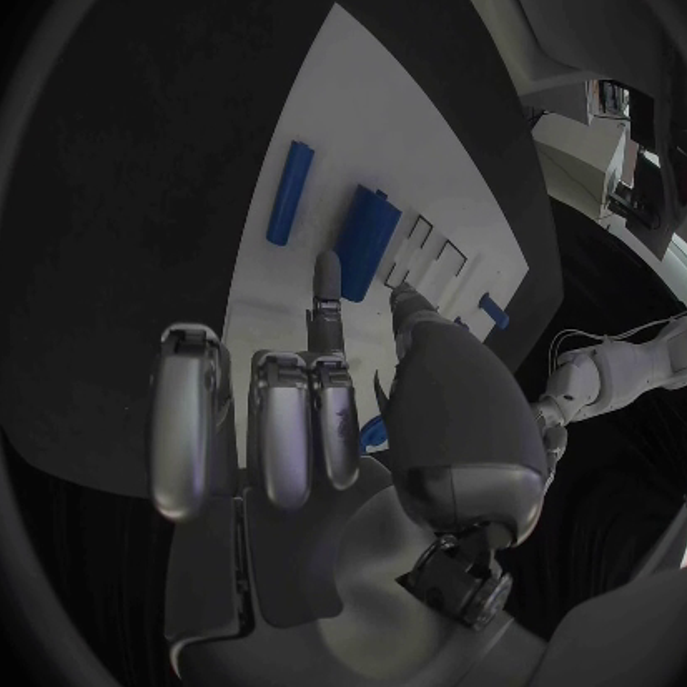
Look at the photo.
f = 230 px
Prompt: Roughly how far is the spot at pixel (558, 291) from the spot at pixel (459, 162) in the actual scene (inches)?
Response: 21 inches.

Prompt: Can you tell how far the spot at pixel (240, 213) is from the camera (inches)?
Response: 5 inches.

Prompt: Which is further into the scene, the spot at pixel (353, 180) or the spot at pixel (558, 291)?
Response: The spot at pixel (558, 291).

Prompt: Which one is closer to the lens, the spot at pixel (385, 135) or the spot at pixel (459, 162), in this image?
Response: The spot at pixel (385, 135).

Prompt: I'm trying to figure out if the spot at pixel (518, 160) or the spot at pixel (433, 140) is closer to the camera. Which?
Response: The spot at pixel (433, 140).

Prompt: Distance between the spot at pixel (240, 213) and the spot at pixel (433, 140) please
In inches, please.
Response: 6 inches.

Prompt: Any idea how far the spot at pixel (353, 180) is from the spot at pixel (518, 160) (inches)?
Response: 8 inches.

